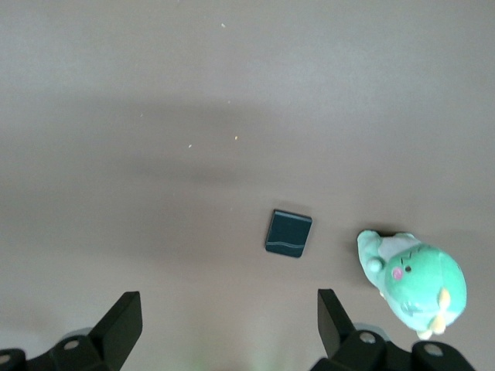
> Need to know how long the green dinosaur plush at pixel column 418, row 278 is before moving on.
18.7 centimetres
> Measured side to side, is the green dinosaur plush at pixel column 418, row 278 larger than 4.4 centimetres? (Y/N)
Y
